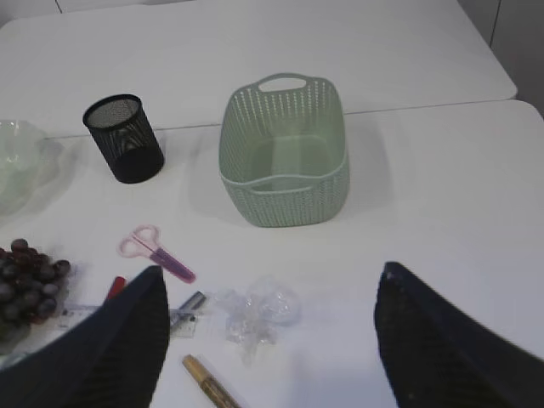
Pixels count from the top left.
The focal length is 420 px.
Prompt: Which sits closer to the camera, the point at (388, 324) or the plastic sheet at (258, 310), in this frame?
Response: That's the point at (388, 324).

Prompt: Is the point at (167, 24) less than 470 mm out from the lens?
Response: no

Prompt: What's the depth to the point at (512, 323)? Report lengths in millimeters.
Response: I'd say 401 mm.

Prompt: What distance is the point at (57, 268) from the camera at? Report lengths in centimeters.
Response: Maybe 50.0 cm.

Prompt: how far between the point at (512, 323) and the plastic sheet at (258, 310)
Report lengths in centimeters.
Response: My estimate is 24.9 cm.

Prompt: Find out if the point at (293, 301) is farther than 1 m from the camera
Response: no

